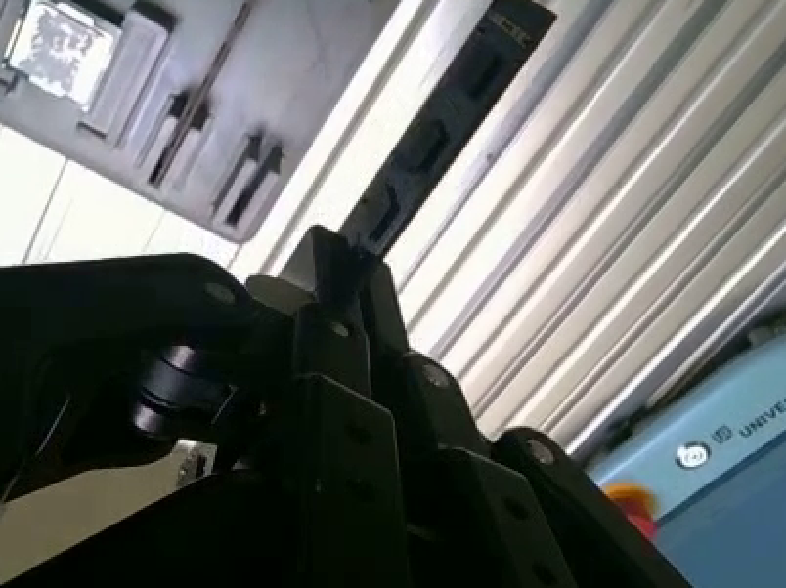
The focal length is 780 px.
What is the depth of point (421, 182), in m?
0.145
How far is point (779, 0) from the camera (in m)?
0.308
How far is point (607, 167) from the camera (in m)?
0.344
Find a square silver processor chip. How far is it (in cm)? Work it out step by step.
Pixel: (63, 43)
Opposite edges: (15, 26), (106, 68)
Size in pixels = sqrt((106 - 15)^2 + (68 - 26)^2) = 100 px
True size: about 3.7 cm
Distance = focal length * true size / size in pixels = 780 * 3.7 / 100 = 28.9 cm
